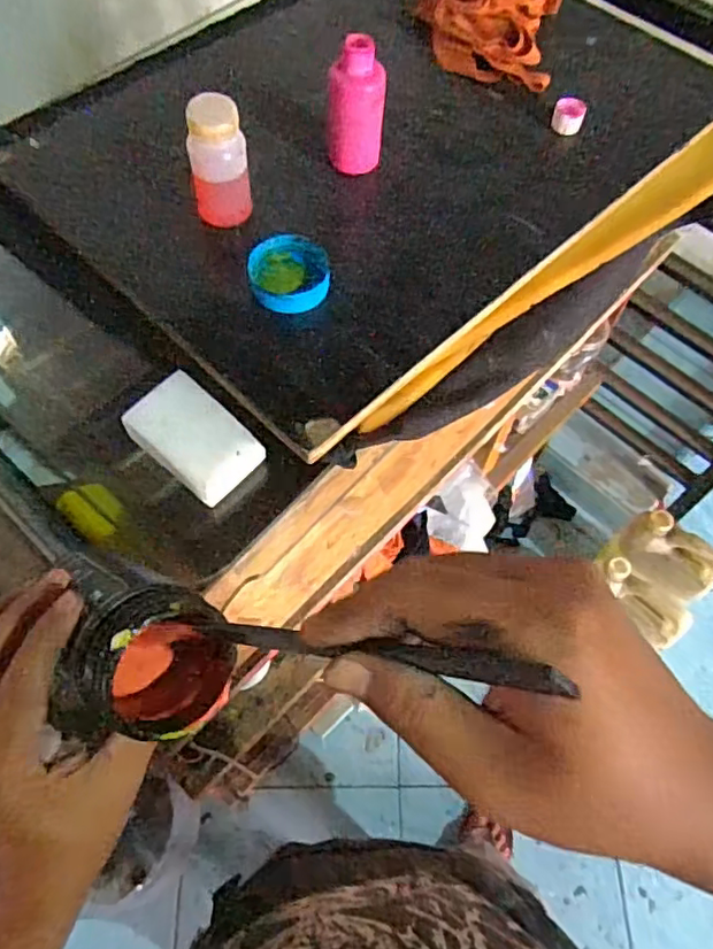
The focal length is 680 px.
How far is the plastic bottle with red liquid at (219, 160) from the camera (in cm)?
51.8
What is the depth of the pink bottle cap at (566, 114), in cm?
62.6
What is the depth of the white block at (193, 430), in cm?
49.1
